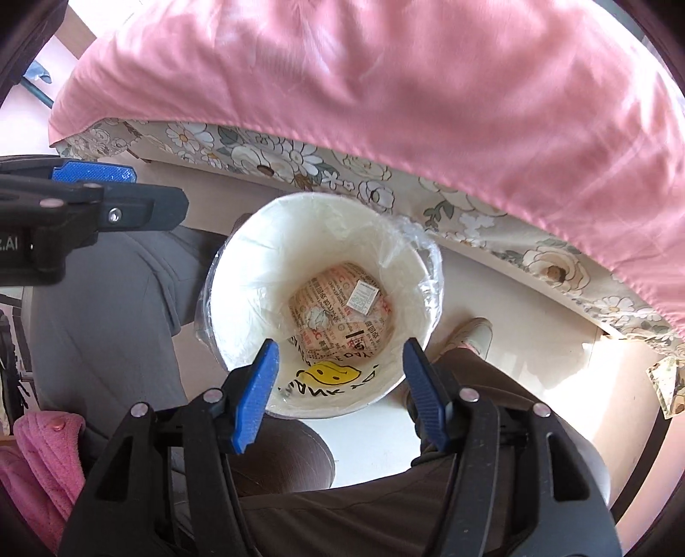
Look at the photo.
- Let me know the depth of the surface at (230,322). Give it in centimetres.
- 30.6 cm.
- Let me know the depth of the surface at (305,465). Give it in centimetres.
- 35.1 cm.
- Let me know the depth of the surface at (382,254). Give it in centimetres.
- 27.2 cm.
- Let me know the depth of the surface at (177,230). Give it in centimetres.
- 32.0 cm.
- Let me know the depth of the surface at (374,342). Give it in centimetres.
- 51.5 cm.
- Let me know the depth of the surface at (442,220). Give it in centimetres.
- 24.8 cm.
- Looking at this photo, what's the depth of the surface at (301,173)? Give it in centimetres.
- 29.3 cm.
